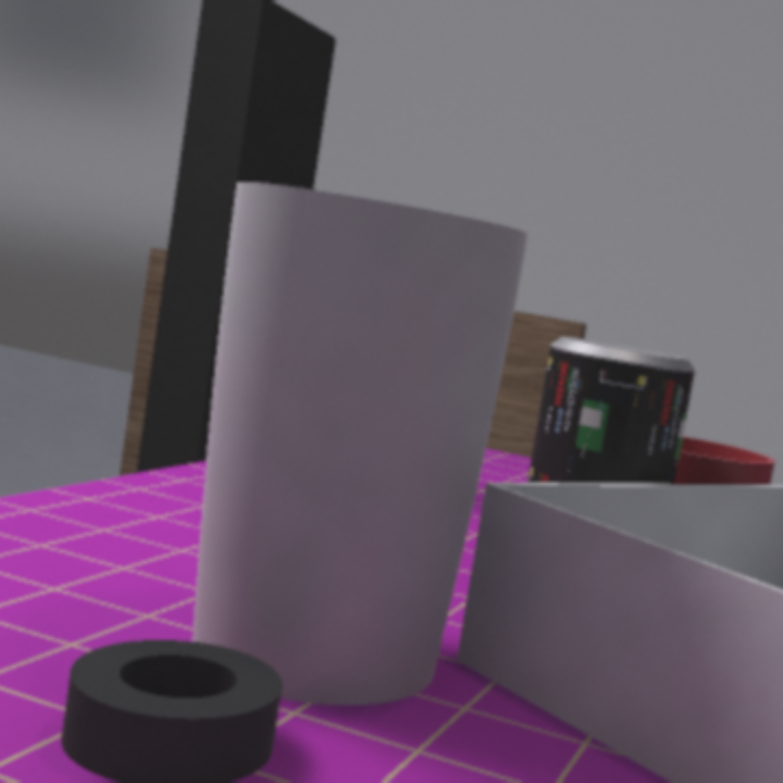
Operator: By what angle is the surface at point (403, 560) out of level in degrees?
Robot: 87
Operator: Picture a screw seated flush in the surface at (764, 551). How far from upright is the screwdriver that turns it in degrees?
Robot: 90
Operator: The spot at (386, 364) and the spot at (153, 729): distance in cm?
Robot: 12.3
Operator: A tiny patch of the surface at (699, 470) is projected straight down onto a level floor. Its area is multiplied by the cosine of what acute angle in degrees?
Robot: 89
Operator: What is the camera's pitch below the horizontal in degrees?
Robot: 6
